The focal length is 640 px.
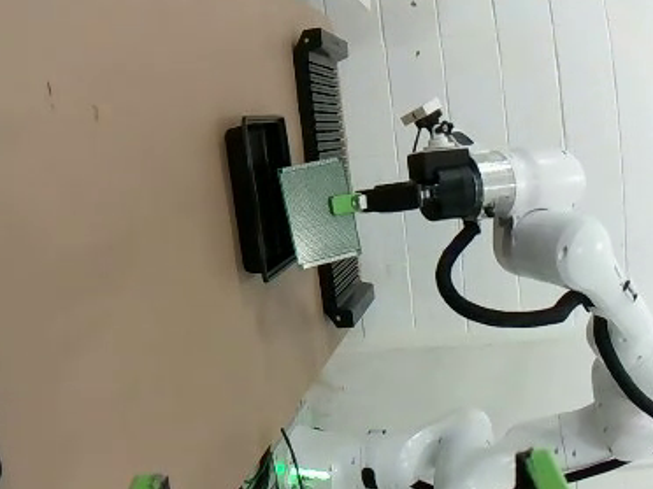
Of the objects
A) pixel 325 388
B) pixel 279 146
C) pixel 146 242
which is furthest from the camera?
pixel 325 388

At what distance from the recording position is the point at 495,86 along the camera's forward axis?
1968 millimetres

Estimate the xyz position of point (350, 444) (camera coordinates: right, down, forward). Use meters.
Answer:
(0.043, 0.377, 1.161)

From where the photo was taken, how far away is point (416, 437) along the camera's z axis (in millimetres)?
1151

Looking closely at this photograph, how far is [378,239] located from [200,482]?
65.27 inches

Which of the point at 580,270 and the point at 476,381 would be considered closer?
the point at 580,270

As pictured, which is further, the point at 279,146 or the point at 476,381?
the point at 476,381

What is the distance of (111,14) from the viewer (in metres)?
0.49

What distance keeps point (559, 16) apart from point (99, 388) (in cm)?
188.5

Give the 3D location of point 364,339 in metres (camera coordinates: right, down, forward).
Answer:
(0.134, 0.339, 2.261)

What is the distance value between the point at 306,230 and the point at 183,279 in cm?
18.3

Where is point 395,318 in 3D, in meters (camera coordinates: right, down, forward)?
(0.243, 0.259, 2.220)

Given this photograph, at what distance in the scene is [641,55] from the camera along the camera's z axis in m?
1.80

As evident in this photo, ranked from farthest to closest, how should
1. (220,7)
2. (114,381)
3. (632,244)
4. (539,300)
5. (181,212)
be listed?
(539,300)
(632,244)
(220,7)
(181,212)
(114,381)

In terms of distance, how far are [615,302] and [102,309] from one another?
0.59 metres

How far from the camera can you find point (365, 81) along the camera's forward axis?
2.09 metres

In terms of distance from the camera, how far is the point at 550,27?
187.8cm

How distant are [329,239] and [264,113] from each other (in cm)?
20.5

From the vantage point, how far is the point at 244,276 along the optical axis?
2.382ft

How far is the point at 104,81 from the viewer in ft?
1.57

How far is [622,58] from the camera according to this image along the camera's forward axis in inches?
71.90

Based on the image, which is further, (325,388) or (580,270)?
(325,388)

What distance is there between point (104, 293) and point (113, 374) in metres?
0.06
